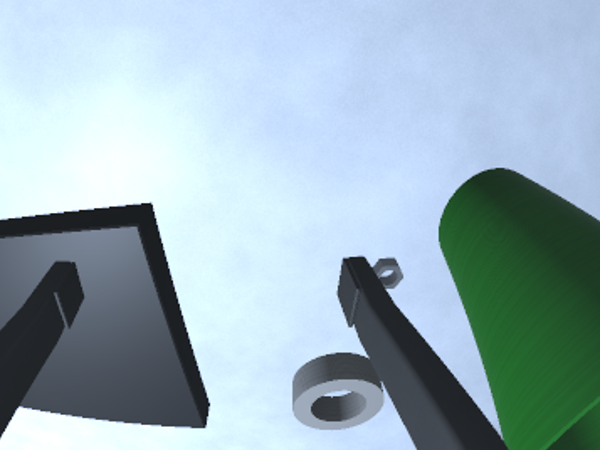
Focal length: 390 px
lens-to-box at x=111, y=331 distance: 6.5 in
further back: the cup at x=570, y=326 or the nut at x=392, y=276: The nut
pixel x=168, y=229 camera depth: 6.4 in
distance camera to pixel x=352, y=338: 7.9 in
